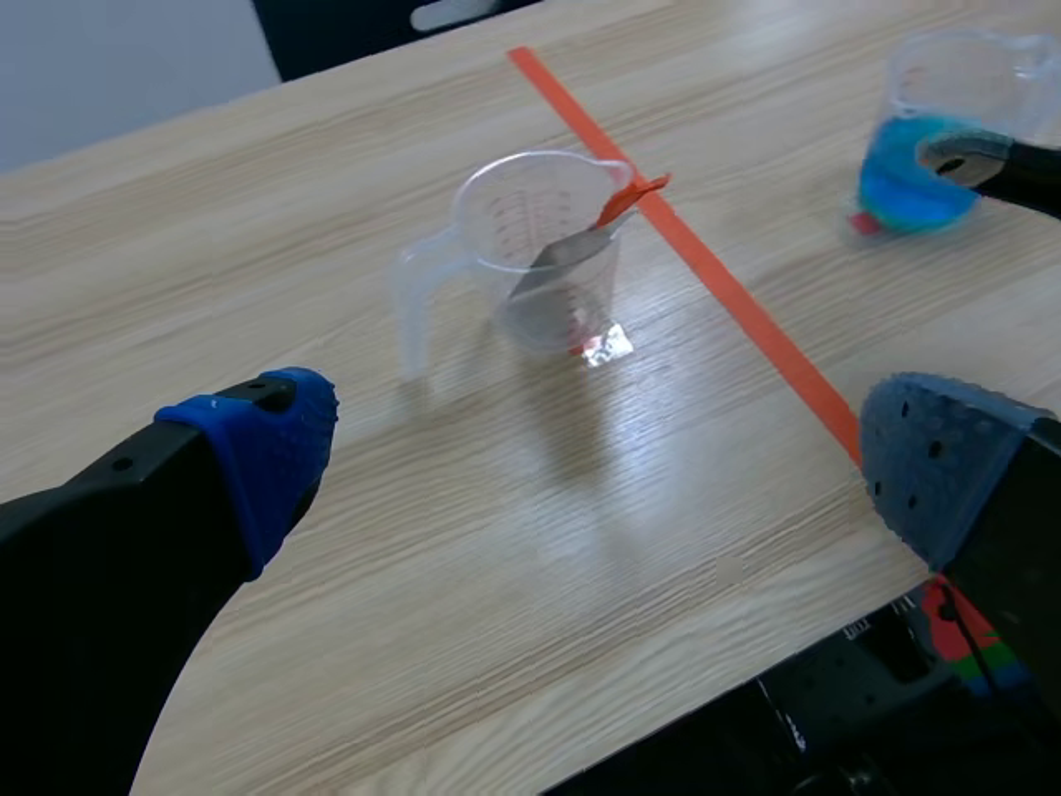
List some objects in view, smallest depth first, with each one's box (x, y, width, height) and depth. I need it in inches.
1. clear plastic measuring cup: [391, 151, 242, 227]; 14.9 in
2. orange tape strip: [509, 46, 351, 420]; 15.4 in
3. measuring cup with blue liquid: [859, 30, 202, 202]; 16.1 in

